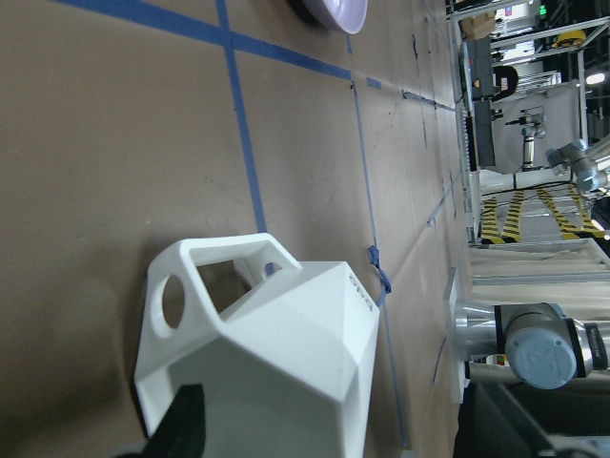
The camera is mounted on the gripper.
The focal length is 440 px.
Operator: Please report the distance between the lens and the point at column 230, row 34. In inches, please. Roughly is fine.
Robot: About 9 in from the camera.
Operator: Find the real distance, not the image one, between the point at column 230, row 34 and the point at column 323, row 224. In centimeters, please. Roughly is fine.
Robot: roughly 16 cm
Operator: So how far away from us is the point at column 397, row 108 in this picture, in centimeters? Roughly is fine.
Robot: Somewhere near 67 cm.
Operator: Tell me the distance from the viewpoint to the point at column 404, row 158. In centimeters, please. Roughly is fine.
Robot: It's 68 cm away.
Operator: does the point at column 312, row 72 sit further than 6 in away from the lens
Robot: Yes
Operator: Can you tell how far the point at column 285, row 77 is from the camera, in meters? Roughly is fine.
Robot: 0.30 m or so.
